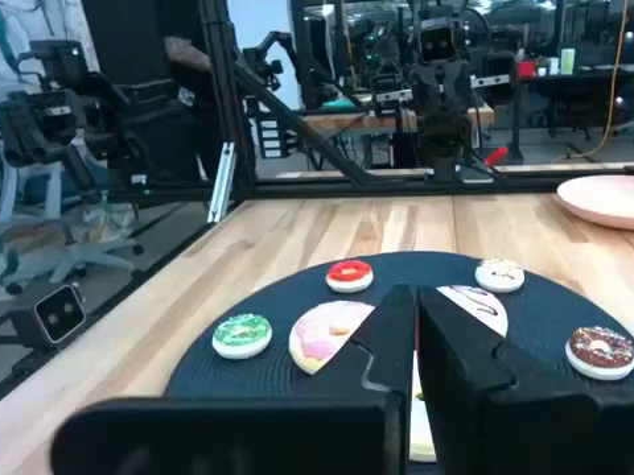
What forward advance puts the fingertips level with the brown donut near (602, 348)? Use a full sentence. The forward offset of the brown donut near (602, 348) from the gripper's fingertips along the approach axis is 17.7 centimetres.
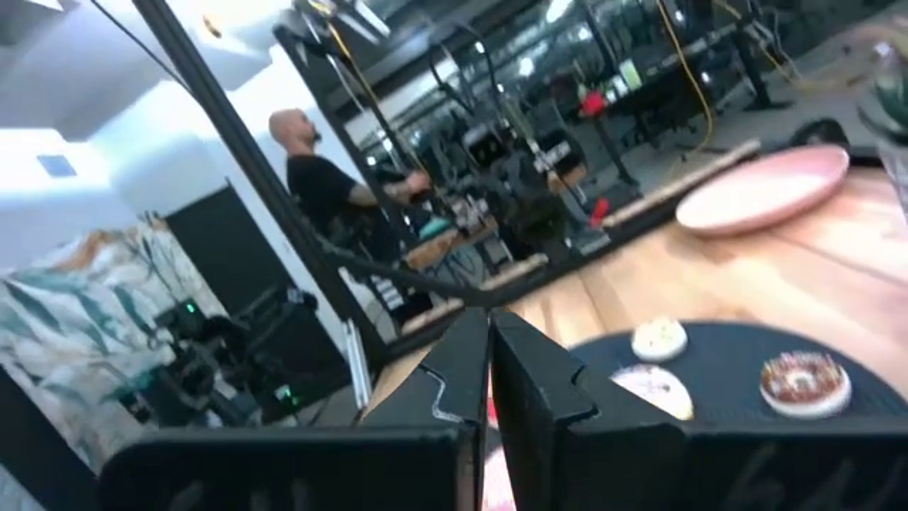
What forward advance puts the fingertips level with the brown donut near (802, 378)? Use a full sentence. The forward offset of the brown donut near (802, 378) from the gripper's fingertips along the approach axis is 15.8 centimetres.
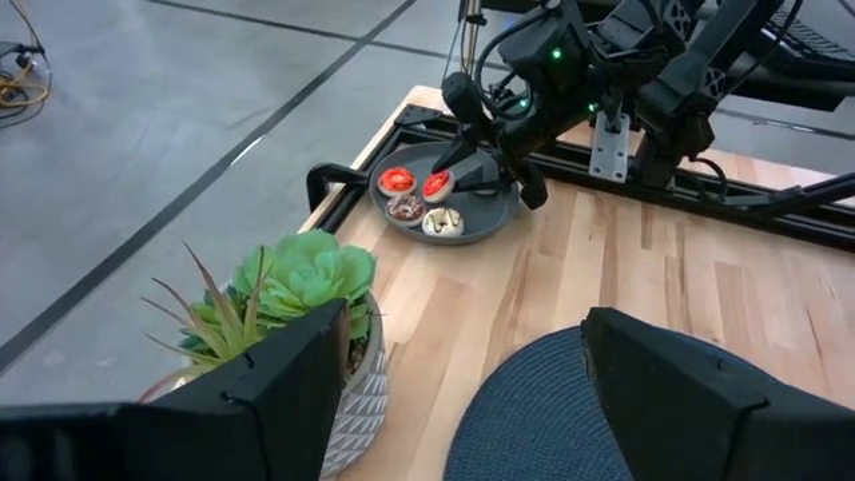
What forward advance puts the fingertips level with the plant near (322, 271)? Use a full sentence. The forward offset of the plant near (322, 271) from the gripper's fingertips along the approach axis is 17.5 centimetres.
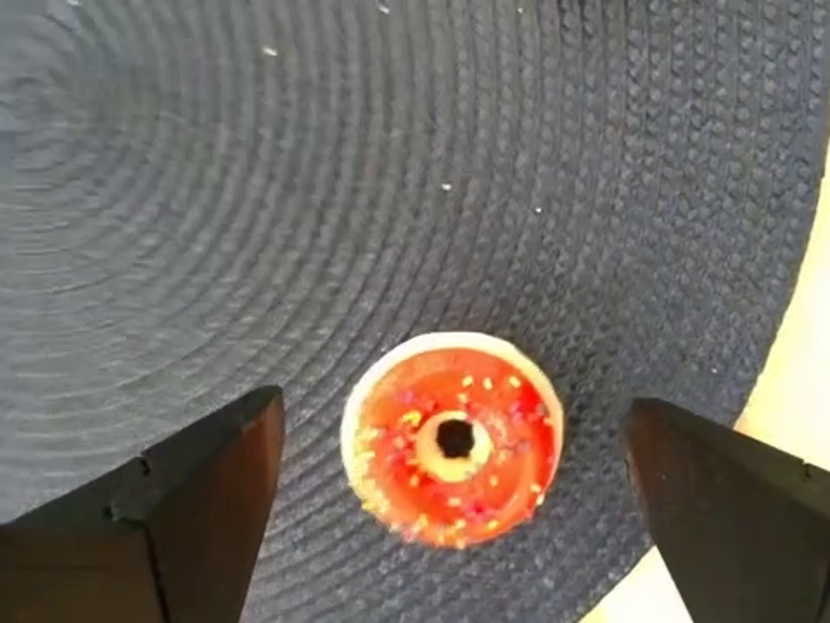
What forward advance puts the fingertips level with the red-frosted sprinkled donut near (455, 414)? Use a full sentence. The forward offset of the red-frosted sprinkled donut near (455, 414) from the gripper's fingertips along the approach axis is 1.5 centimetres.
